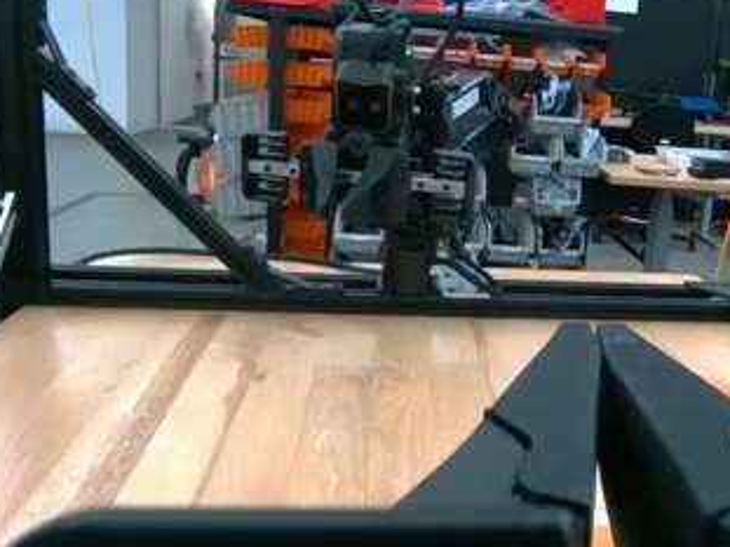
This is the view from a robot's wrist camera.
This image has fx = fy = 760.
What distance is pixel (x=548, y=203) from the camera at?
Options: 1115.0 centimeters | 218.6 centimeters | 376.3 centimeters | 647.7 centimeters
218.6 centimeters
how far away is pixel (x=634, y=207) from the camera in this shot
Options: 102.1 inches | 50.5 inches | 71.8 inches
102.1 inches
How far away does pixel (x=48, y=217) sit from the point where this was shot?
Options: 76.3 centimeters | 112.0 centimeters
76.3 centimeters
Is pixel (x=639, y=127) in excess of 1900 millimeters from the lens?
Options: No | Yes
Yes
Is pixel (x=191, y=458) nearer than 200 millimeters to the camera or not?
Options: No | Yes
No
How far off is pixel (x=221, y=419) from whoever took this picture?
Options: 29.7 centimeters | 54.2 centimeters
54.2 centimeters
